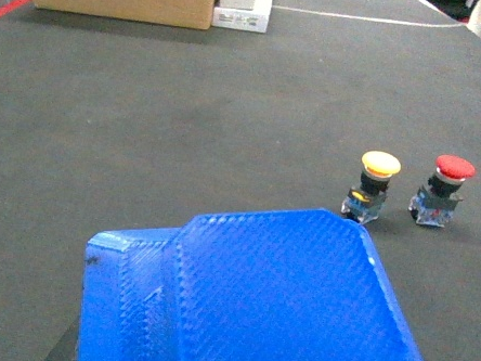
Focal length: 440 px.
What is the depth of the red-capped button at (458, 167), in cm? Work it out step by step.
Physical span ≈ 3.8 cm
Edges: (438, 167), (473, 167)
Span in the image = 473 - 438 = 35 px
Depth = focal length × physical span / span in the image = 440 × 3.8 / 35 = 47.8 cm
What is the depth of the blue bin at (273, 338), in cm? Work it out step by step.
Physical span ≈ 4.8 cm
Edges: (79, 338), (412, 338)
Span in the image = 412 - 79 = 333 px
Depth = focal length × physical span / span in the image = 440 × 4.8 / 333 = 6.3 cm
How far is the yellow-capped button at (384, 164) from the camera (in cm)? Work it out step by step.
Physical span ≈ 3.8 cm
Edges: (362, 160), (399, 167)
Span in the image = √((399 - 362)² + (167 - 160)²) = 38 px
Depth = focal length × physical span / span in the image = 440 × 3.8 / 38 = 44.0 cm
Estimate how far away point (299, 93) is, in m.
0.81
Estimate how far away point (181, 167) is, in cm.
57.4
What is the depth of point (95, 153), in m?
0.59
